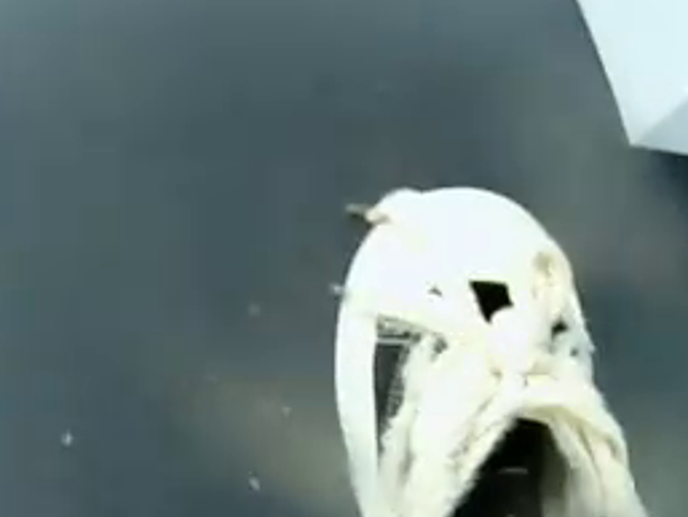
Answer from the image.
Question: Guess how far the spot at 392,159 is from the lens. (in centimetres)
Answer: The depth is 25.6cm.

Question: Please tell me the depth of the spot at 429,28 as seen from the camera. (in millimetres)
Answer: Around 285mm.

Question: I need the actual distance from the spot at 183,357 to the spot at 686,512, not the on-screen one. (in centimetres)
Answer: About 25.1cm.

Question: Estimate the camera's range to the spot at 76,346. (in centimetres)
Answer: Close to 21.2cm.

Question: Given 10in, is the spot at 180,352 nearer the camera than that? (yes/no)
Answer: Yes

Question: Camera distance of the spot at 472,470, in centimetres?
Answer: Around 13.6cm.

